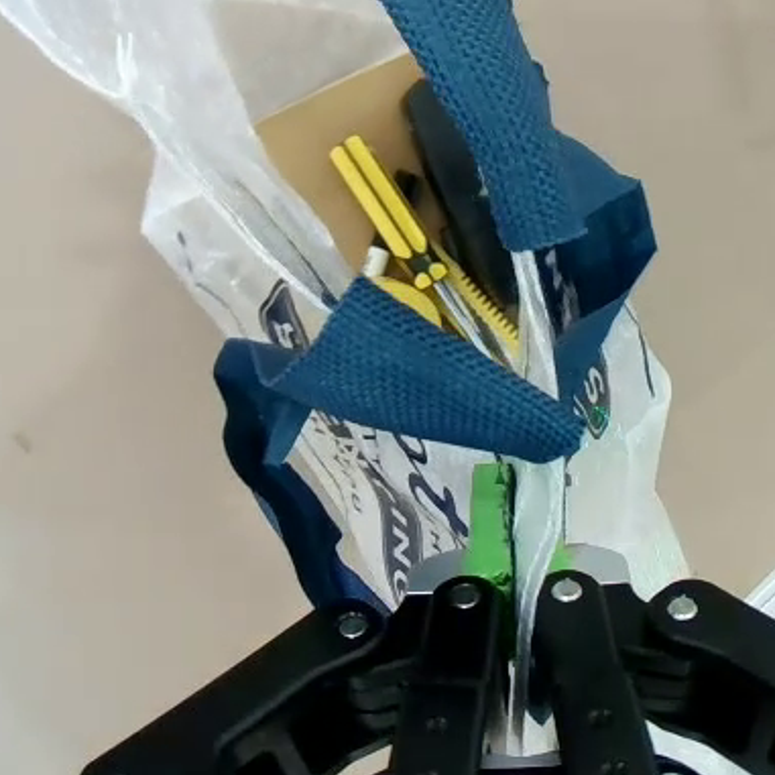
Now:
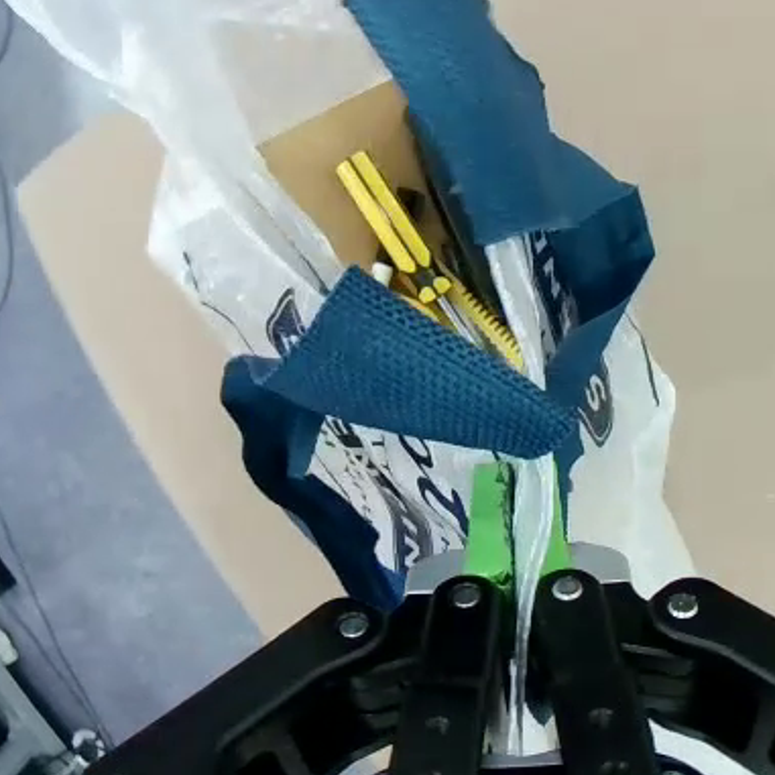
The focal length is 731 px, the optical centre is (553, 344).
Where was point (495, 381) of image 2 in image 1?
moved
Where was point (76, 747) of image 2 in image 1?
out of view
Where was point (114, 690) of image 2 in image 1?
out of view
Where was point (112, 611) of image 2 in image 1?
out of view
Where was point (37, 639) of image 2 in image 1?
out of view
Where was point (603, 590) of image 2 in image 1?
on the gripper
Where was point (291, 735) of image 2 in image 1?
on the gripper
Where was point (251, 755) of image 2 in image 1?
on the gripper
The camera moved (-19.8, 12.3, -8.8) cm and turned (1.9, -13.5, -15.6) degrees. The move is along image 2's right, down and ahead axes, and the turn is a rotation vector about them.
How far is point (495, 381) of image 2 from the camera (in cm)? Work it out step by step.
Match in image 1: it moved, so can't triangulate
Estimated depth ≈ 11.8 cm
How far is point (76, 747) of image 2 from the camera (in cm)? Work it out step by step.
Match in image 1: out of view, so can't triangulate
Estimated depth ≈ 154.0 cm
